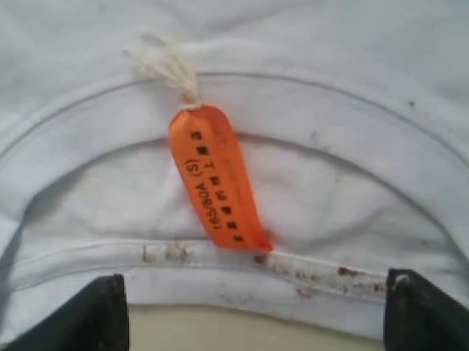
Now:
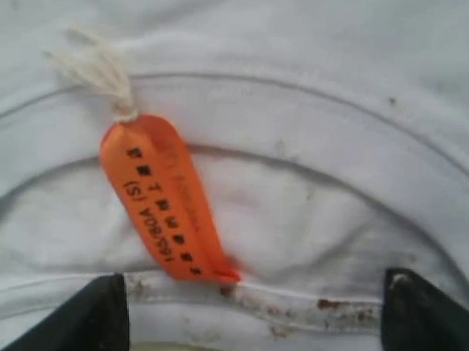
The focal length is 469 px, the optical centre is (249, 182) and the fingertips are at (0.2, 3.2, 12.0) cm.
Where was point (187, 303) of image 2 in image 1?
[224, 269]
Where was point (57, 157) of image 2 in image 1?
[124, 138]
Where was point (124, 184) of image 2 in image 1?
[185, 161]
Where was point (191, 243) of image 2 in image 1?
[236, 214]
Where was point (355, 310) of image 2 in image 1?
[371, 281]
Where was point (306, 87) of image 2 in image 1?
[339, 89]
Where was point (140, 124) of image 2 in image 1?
[202, 112]
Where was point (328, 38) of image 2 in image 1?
[359, 50]
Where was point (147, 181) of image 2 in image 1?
[204, 160]
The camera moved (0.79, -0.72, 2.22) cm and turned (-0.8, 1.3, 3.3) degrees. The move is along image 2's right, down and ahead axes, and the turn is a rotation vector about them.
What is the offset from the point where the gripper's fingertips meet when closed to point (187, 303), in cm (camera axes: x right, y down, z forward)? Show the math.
Same point in image 1: (224, 269)
Lens distortion: small
Without the rotation = (224, 269) rotated by (0.8, -1.3, -3.3) degrees = (218, 264)
Disparity in y = 264 - 303 = -39 px
Pixels from centre = 264 - 182 = 82 px
Depth = (focal length * move down - pixels from centre * move ahead) / disparity = (469 * (-0.72) - 82 * 2.22) / (-39) = (-337.68 - 182.04) / (-39) = -519.72 / (-39) = 13.3 cm
Right of the camera = (x - centre x) * depth / focal length = (187 - 249) * 13.3 / 469 = -1.8 cm
Down from the camera = (y - centre y) * depth / focal length = (303 - 182) * 13.3 / 469 = 3.4 cm
From the fingertips = (right, down, depth) - fingertips = (-1.8, 3.4, 13.3) - (0.2, 3.2, 12.0) = (-2.0, 0.2, 1.3) cm
Between the fingers? maybe
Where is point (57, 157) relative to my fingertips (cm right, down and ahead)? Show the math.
Same point in image 1: (124, 138)
Lens distortion: small
Without the rotation = (124, 138) rotated by (0.8, -1.3, -3.3) degrees = (110, 139)
Disparity in x = 110 - 57 = 53 px
Pixels from centre = 110 - 249 = -139 px
Depth = (focal length * move right - pixels from centre * move ahead) / disparity = (469 * 0.79 - (-139) * 2.22) / 53 = (370.51 - (-308.58)) / 53 = 679.09 / 53 = 12.8 cm
Right of the camera = (x - centre x) * depth / focal length = (57 - 249) * 12.8 / 469 = -5.2 cm
Down from the camera = (y - centre y) * depth / focal length = (157 - 182) * 12.8 / 469 = -0.7 cm
From the fingertips = (right, down, depth) - fingertips = (-5.2, -0.7, 12.8) - (0.2, 3.2, 12.0) = (-5.4, -3.9, 0.8) cm
Between the fingers? no
